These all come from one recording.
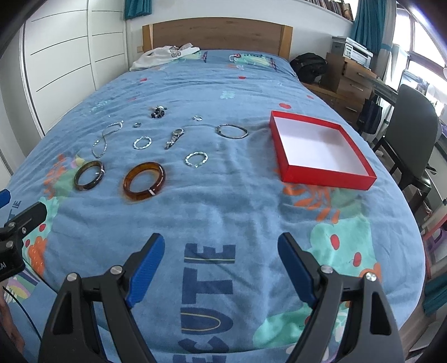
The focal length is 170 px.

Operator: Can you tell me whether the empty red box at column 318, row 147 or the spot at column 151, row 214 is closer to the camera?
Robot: the spot at column 151, row 214
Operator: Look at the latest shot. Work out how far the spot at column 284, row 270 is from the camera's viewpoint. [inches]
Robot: 7.1 in
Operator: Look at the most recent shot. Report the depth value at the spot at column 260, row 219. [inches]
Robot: 8.9 in
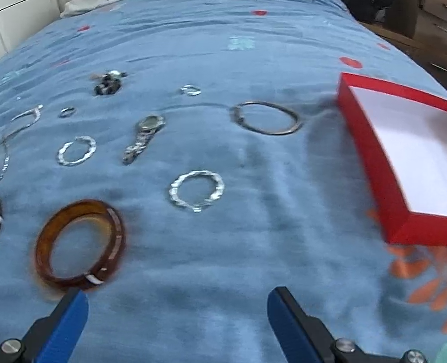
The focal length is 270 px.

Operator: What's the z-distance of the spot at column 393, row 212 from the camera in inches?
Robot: 6.6 in
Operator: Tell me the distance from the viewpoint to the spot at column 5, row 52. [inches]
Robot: 40.7 in
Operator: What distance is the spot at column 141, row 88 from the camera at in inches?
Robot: 12.7 in
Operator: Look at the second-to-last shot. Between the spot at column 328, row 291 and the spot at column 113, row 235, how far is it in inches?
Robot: 9.6 in
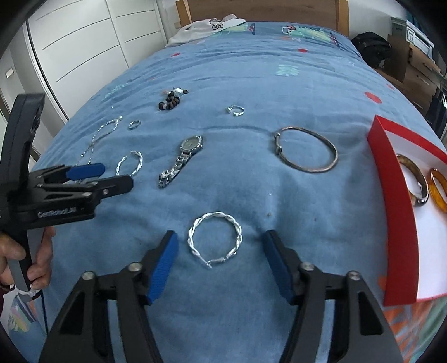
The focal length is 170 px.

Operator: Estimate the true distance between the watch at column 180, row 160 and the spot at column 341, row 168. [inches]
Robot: 6.2 in
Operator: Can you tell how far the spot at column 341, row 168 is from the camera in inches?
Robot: 5.2 in
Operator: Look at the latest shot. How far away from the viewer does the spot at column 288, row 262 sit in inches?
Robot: 2.9 in
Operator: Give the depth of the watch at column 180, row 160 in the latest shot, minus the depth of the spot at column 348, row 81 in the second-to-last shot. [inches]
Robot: -4.9 in
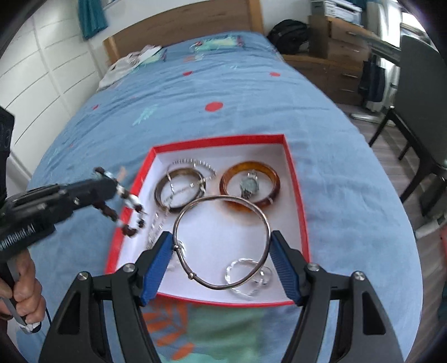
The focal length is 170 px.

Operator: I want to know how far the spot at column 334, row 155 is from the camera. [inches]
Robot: 8.9 in
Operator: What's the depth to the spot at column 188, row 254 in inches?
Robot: 7.2 in
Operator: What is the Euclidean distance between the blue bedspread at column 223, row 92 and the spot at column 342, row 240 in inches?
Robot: 16.9 in
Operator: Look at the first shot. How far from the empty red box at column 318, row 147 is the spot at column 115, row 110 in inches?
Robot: 24.5 in
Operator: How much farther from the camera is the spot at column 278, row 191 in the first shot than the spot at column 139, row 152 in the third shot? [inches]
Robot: 2.5 in
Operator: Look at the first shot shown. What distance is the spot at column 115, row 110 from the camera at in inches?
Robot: 18.1 in
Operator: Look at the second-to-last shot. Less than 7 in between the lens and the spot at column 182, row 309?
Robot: yep
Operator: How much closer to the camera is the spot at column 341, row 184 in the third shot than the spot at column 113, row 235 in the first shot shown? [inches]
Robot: 3.0 in
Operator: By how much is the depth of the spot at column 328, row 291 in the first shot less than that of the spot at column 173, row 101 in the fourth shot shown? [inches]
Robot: 14.9 in
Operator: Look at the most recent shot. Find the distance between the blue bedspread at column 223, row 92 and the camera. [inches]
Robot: 16.2 in
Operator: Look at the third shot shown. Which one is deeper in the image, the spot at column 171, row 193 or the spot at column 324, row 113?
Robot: the spot at column 324, row 113
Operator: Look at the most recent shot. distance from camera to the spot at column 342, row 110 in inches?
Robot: 44.1 in
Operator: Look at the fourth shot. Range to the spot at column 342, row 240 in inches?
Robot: 6.0 in
